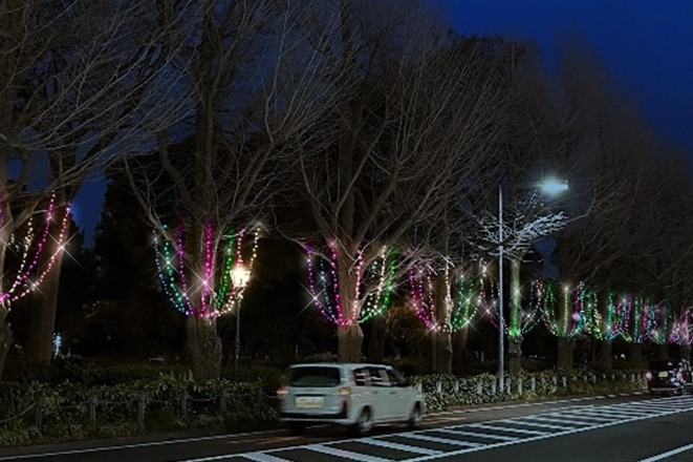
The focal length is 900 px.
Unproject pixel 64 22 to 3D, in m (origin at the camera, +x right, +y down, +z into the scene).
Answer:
(-5.02, -3.71, 16.05)

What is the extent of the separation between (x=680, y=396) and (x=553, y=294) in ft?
40.5

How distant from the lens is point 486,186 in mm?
35875

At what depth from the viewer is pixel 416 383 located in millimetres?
26109

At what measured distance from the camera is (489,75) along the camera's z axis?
98.9ft

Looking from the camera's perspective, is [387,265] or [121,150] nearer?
[121,150]

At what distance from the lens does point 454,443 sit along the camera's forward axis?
1792 cm

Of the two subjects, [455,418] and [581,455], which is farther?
[455,418]

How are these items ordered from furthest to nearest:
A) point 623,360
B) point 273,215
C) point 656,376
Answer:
point 623,360 > point 656,376 > point 273,215

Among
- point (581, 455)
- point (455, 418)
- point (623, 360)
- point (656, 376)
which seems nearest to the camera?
point (581, 455)

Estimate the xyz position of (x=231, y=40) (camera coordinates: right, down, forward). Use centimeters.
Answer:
(-299, -493, 2338)

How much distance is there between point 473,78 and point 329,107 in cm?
583

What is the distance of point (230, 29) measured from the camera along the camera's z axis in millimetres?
23281

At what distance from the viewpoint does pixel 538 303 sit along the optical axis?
164 feet

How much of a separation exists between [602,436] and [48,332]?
18.3m

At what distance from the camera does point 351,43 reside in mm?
26250

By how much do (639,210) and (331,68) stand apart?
954 inches

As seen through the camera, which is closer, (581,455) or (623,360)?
(581,455)

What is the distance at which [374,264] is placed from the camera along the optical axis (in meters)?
33.2

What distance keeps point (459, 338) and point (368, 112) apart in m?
21.2

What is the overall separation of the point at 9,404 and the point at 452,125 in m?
15.1

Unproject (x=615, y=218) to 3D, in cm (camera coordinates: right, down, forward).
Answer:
(1226, -55, 4100)

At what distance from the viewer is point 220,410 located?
70.2 ft
